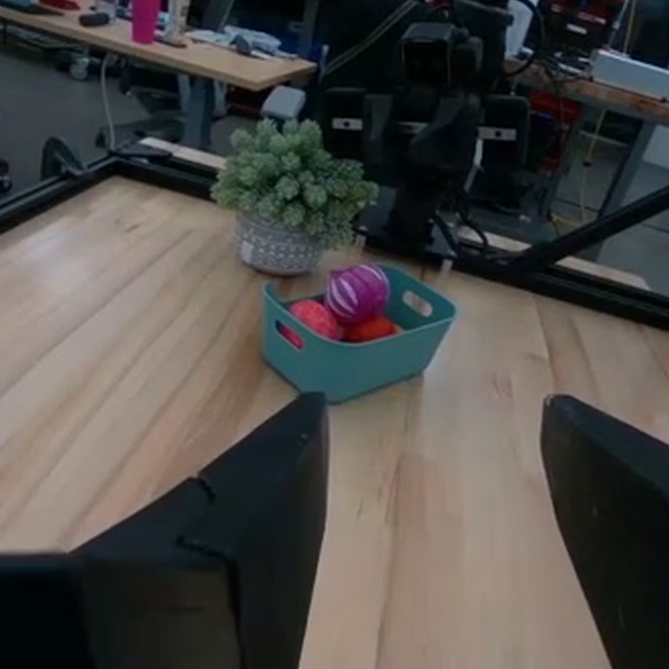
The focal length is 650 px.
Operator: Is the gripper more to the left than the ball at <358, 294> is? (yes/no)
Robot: No.
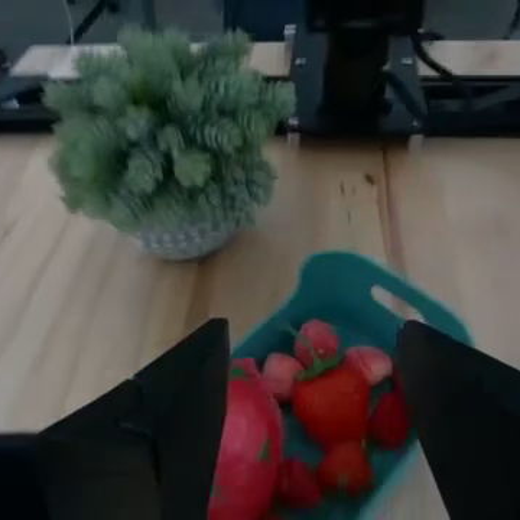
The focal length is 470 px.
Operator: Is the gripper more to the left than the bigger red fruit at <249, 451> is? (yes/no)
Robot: No.
